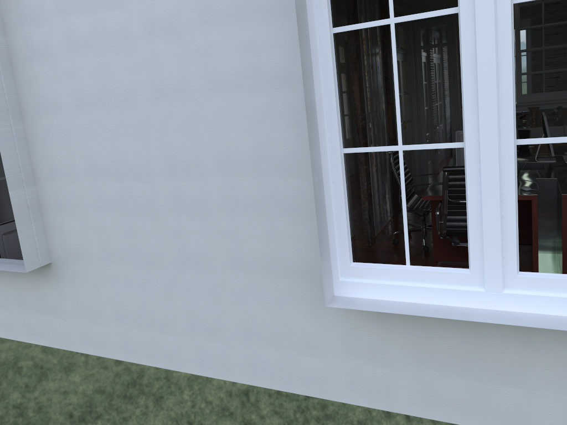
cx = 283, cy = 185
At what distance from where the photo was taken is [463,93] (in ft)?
6.59

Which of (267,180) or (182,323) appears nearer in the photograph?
(267,180)

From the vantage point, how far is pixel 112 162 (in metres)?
3.09

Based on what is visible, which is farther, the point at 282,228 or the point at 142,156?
the point at 142,156

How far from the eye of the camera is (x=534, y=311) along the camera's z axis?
2.05m

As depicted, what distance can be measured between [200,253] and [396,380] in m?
1.30

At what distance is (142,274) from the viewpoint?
125 inches

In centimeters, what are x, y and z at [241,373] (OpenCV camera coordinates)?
(-26, 115, 300)

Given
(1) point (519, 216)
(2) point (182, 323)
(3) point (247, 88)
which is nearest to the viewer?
(3) point (247, 88)

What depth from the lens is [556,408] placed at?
2228 mm

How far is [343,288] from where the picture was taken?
2418mm

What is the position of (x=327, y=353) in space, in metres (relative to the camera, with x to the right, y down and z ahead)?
(0.24, 0.93, 2.70)

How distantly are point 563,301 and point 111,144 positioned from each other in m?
2.57

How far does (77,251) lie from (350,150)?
7.11 feet

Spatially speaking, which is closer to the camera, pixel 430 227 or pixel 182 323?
pixel 182 323

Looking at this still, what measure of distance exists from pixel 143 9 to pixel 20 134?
4.41 ft

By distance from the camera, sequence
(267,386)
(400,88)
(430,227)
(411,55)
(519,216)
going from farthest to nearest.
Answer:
(411,55), (400,88), (430,227), (519,216), (267,386)

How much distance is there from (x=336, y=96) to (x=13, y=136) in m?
2.32

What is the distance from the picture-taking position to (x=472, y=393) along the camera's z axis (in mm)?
2385

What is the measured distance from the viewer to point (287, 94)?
8.13 ft

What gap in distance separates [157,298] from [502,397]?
206cm

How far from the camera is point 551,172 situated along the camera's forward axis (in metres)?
4.49

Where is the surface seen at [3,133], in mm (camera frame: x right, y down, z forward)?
(-1855, -341, 3243)
